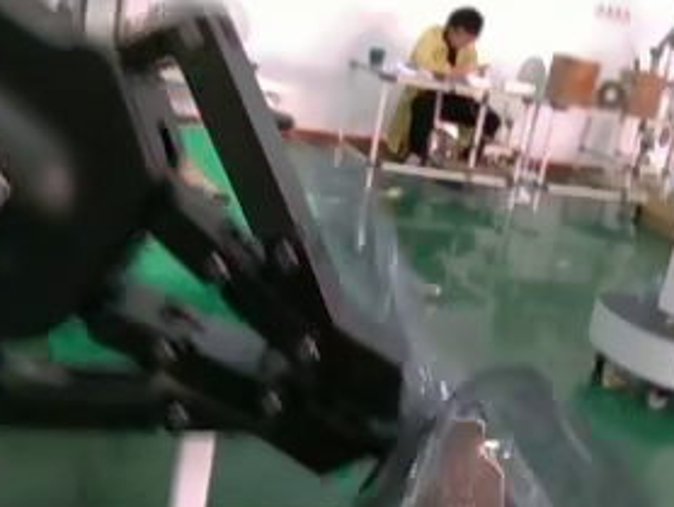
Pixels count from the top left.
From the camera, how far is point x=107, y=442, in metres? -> 2.355 metres
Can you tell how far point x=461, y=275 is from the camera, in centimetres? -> 428.5 centimetres
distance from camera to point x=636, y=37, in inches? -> 261.1 inches
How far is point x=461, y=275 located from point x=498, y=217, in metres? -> 1.309 metres
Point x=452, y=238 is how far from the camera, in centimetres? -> 489.5 centimetres
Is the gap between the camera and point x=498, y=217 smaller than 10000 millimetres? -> Yes
